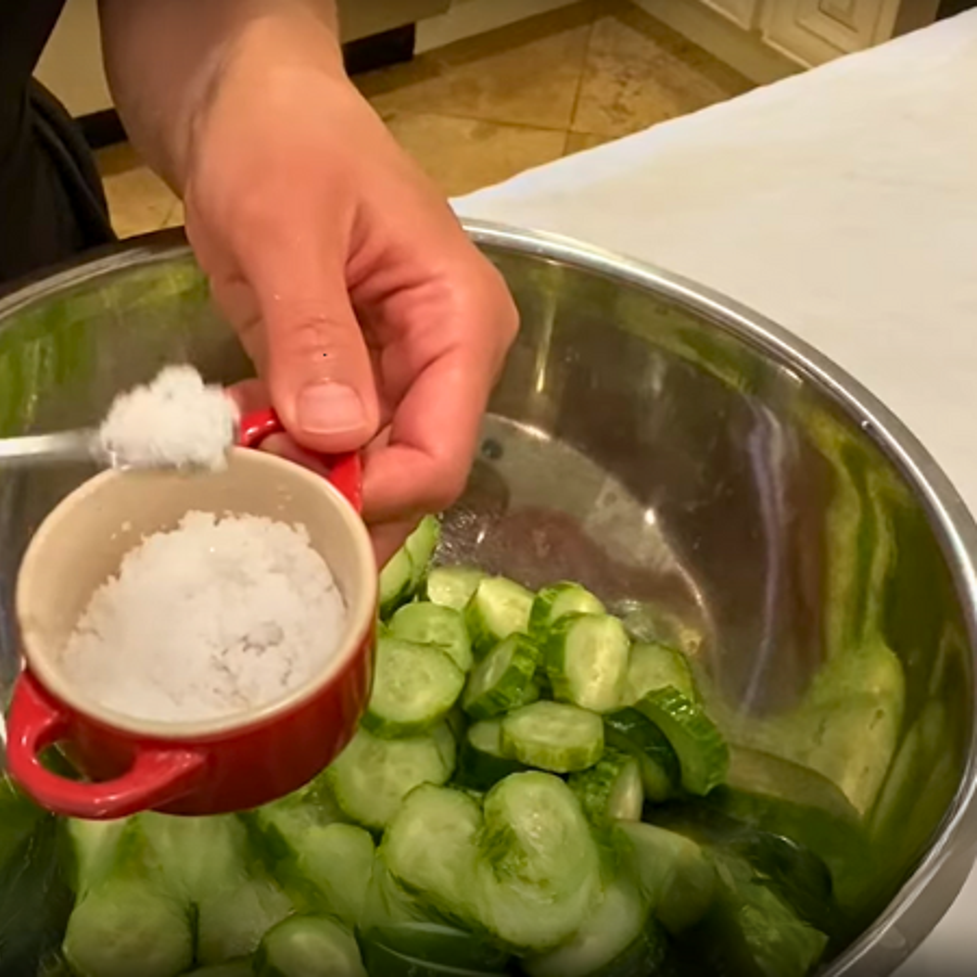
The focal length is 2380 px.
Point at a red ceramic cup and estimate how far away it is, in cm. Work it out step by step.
Position in the image: (198, 745)
Edge pixels: (64, 810), (337, 459)
Apparent size = sqrt((337 - 64)**2 + (810 - 459)**2) = 445 px
Actual size ~ 10.4 cm
Depth = focal length * actual size / apparent size = 2380 * 10.4 / 445 = 55.6 cm
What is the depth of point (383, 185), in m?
0.657
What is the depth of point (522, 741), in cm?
63.8
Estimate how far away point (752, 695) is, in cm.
68.9
